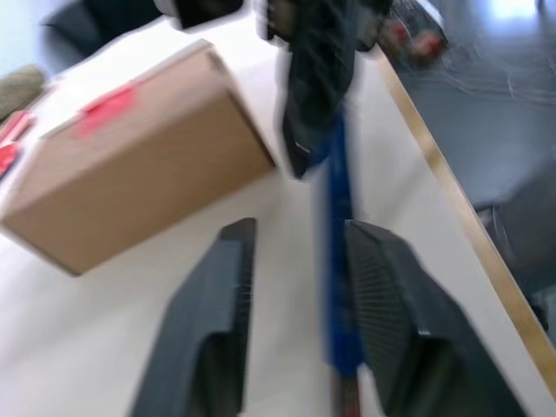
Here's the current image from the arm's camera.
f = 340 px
Can you tell if the spot at pixel (x=109, y=162) is closer to the camera than the spot at pixel (x=319, y=101)?
no
Can you tell if the spot at pixel (x=452, y=202) is closer to the camera than the spot at pixel (x=135, y=158)?
yes
is the spot at pixel (x=242, y=115) further away than 10 inches from cam
no
